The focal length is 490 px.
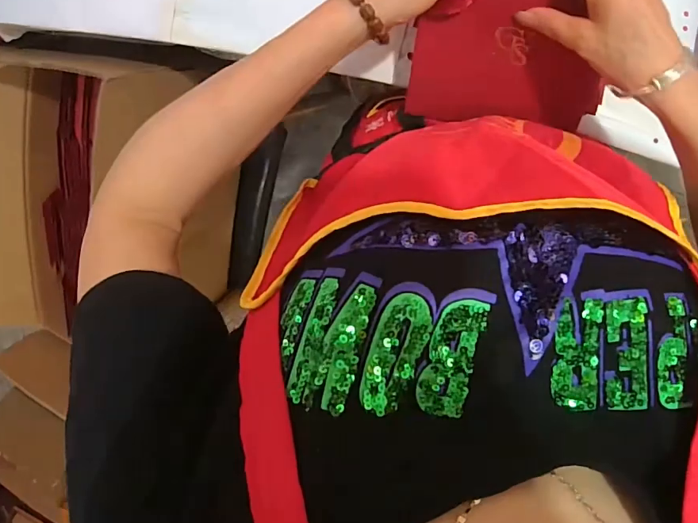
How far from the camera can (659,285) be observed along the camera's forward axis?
0.162 m

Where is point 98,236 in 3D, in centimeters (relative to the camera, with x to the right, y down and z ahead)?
(-15.0, -1.3, 26.3)

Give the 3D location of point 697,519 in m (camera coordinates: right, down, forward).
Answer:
(0.114, 0.094, 0.119)

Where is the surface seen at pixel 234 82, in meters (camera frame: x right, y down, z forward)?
(-0.070, -0.101, 0.265)

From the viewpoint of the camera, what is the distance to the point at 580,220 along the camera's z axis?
183mm

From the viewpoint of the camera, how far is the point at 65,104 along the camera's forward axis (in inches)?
28.68

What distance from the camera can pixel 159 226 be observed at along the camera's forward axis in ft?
0.888

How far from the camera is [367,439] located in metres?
0.157

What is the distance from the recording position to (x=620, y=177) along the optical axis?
27.2cm

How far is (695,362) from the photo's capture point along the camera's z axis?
151 millimetres

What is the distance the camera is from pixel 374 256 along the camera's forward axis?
0.180 m

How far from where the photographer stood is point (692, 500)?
123mm
